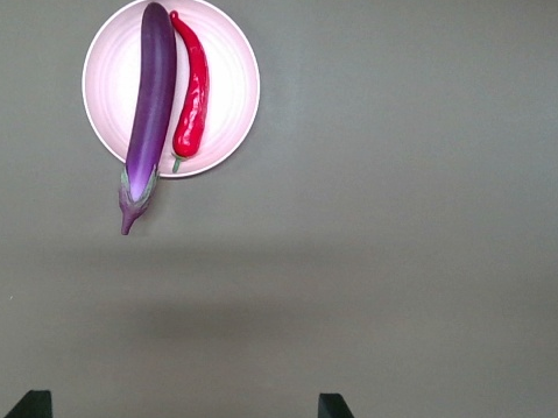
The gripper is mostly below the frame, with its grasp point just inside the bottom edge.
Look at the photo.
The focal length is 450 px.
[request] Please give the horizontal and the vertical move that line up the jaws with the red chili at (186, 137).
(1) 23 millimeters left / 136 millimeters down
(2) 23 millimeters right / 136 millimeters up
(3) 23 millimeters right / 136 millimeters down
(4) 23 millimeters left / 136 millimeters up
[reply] (4) 23 millimeters left / 136 millimeters up
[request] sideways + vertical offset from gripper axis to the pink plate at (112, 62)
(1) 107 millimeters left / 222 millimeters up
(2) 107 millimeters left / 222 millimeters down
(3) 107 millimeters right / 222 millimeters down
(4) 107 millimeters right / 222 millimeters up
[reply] (1) 107 millimeters left / 222 millimeters up
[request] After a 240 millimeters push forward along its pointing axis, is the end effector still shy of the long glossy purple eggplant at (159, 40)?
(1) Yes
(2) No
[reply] (1) Yes
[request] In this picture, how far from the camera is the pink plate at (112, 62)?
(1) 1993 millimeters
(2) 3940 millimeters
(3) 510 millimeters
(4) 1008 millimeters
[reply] (3) 510 millimeters
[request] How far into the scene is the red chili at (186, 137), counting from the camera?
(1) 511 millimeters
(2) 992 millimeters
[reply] (1) 511 millimeters
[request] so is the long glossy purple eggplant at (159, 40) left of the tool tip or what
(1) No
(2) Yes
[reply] (2) Yes
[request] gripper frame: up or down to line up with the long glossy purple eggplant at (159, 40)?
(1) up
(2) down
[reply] (1) up
